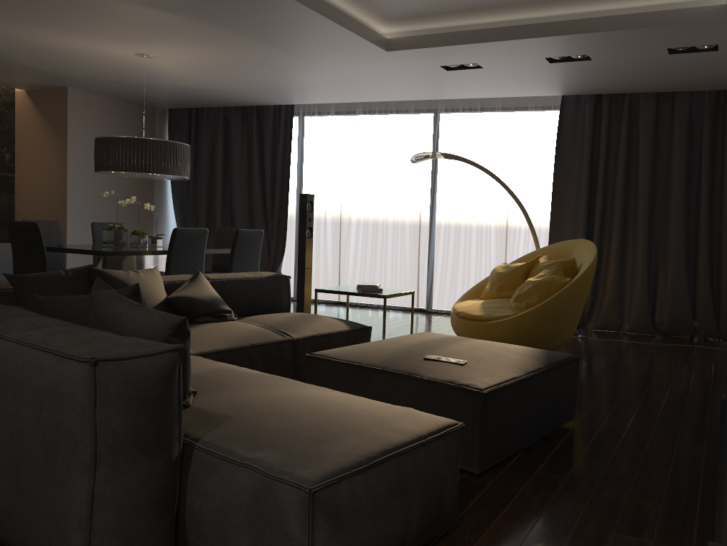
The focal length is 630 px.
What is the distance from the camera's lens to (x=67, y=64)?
6.53 meters

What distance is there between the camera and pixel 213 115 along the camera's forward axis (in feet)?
28.9

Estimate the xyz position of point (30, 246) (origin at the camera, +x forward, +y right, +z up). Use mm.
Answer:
(5152, -2536, 203)

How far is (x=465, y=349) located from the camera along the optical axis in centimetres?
314

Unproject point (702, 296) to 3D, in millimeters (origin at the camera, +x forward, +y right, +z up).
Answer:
(6136, 3466, -241)

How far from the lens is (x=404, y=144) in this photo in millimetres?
7829

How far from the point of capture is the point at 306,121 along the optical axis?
8.38 m

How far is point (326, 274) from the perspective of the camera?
8.34m

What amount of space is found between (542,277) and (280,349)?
90.2 inches

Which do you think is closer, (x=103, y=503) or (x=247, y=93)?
(x=103, y=503)

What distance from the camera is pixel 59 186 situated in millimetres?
7842

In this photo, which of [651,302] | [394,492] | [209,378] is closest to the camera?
[394,492]

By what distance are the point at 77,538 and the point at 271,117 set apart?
23.5 ft

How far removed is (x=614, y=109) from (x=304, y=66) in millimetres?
3233

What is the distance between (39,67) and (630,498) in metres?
6.79

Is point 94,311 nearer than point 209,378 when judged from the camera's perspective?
Yes

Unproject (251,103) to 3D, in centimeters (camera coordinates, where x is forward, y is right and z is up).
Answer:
(801, -137, 211)

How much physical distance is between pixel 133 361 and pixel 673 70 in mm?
5195

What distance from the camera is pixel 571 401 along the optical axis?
10.7 feet

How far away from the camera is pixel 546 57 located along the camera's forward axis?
5.09 meters

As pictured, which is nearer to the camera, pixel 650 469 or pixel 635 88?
pixel 650 469

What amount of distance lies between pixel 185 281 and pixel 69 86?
4.79 metres

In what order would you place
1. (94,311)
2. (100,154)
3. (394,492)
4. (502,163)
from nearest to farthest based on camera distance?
(394,492), (94,311), (100,154), (502,163)
